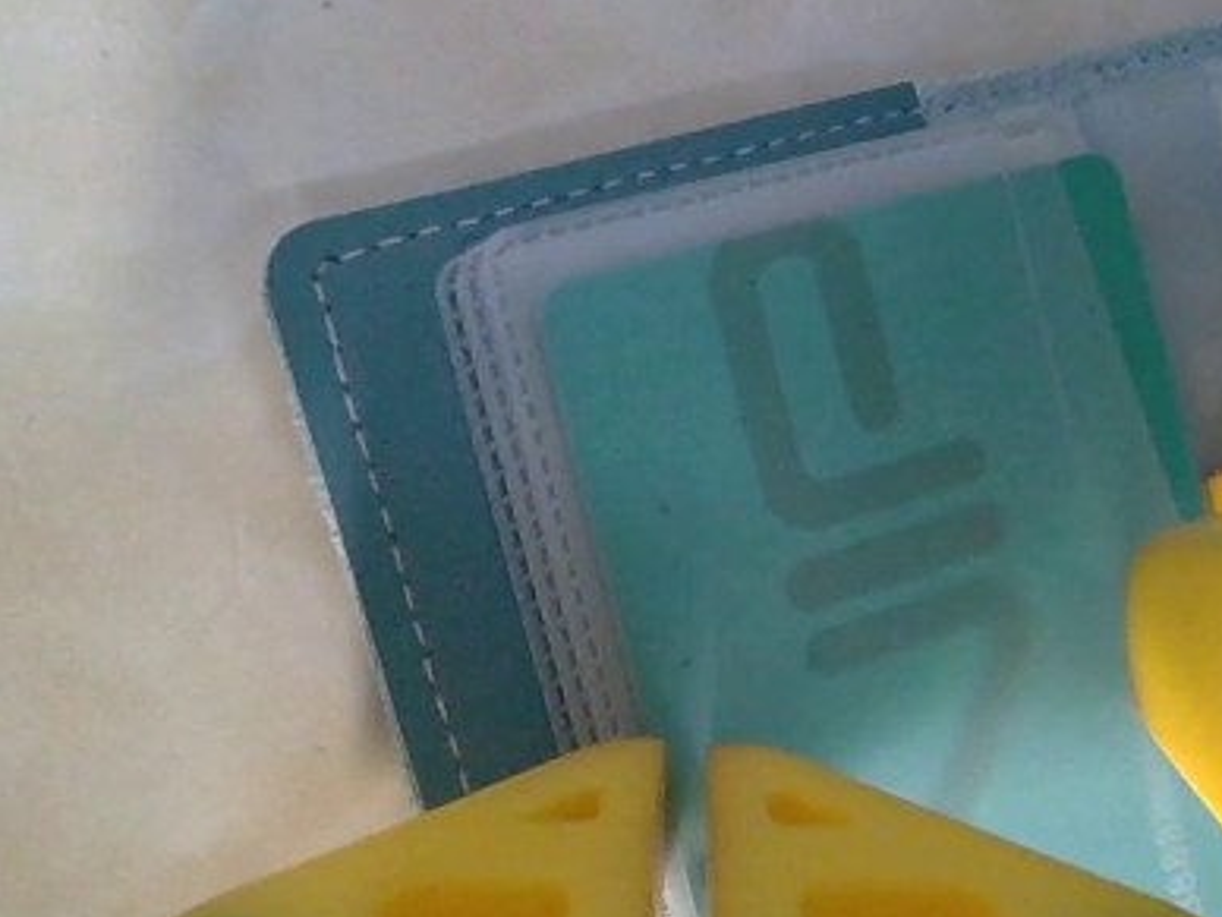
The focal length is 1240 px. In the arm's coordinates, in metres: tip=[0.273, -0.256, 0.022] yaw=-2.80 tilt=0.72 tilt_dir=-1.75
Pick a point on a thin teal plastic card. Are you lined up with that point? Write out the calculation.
Thin teal plastic card: at (886, 502)
Spot straight below the gripper: (642, 785)
Error right in the image ~ 0.017 m
Error up in the image ~ 0.024 m
Image right, in the arm's axes = (cos(yaw), sin(yaw)) = (cos(-2.80), sin(-2.80)) = (-0.942, -0.335)
Image up, in the arm's axes = (-sin(yaw), cos(yaw)) = (0.335, -0.942)
Move = error right * image right + error up * image up = 0.017 * (-0.942, -0.335) + 0.024 * (0.335, -0.942) = (-0.008, -0.028) m
New position = tip + move = (0.273, -0.256) + (-0.008, -0.028) = (0.265, -0.284) m
Length of the move = sqrt((-0.008)**2 + (-0.028)**2) = 0.029 m
Lined up (within 0.02 m)? 0.029 >= 0.02, so no
